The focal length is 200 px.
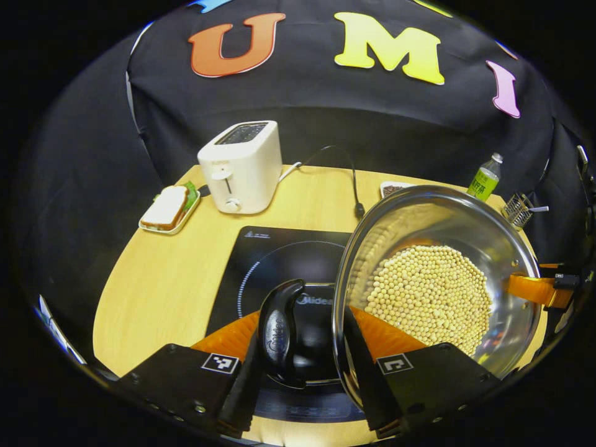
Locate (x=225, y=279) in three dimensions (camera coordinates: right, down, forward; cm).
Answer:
(-10.0, 8.5, 25.1)

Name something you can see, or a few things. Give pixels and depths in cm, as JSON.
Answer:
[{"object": "pot", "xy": [437, 279], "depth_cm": 17.9}]

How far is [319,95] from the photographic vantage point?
1.435 ft

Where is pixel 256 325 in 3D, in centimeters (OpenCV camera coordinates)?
(-2.9, 7.6, 11.3)

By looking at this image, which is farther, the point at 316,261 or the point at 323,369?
the point at 316,261

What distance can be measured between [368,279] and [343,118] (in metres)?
0.507

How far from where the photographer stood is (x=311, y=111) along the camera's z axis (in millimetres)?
477

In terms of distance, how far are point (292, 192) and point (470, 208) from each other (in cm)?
35.9

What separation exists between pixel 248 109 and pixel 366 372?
2.108 feet

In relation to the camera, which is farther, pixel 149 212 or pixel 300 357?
pixel 149 212

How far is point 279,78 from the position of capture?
40.1cm

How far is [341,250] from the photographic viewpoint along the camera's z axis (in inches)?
10.80

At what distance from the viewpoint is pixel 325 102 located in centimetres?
45.1

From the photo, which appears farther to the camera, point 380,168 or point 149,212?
point 380,168

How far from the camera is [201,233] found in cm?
36.5

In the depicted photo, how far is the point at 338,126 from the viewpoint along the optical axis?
504 millimetres

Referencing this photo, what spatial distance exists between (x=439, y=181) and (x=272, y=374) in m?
0.799

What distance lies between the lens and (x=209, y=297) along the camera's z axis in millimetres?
268
